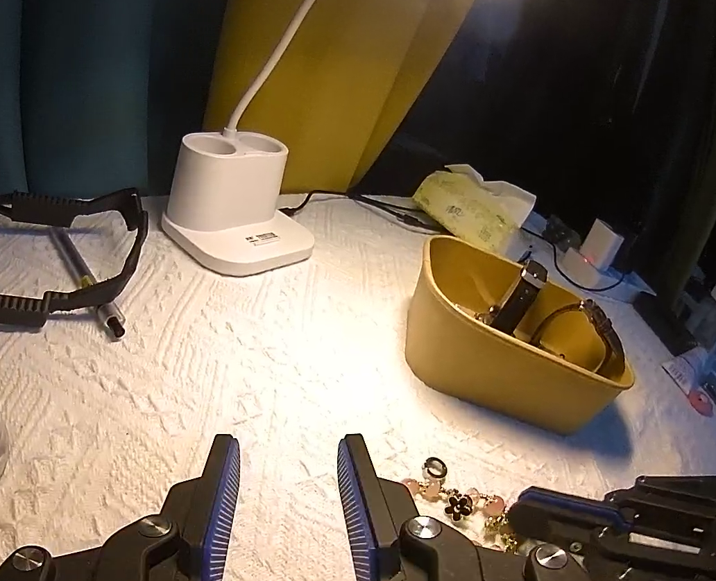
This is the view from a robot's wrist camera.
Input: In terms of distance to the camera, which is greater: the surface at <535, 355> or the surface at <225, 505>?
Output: The surface at <535, 355>
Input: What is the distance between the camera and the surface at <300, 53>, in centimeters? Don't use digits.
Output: Thirty-three centimetres
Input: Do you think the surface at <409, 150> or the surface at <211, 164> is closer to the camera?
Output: The surface at <211, 164>
